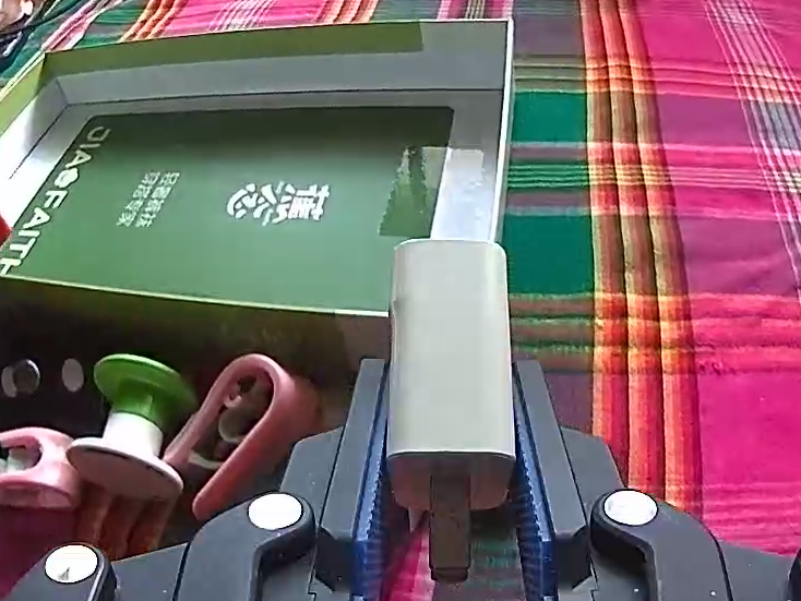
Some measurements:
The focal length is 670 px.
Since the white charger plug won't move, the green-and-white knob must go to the right in the image to meet it.
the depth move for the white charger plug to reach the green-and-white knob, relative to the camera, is farther
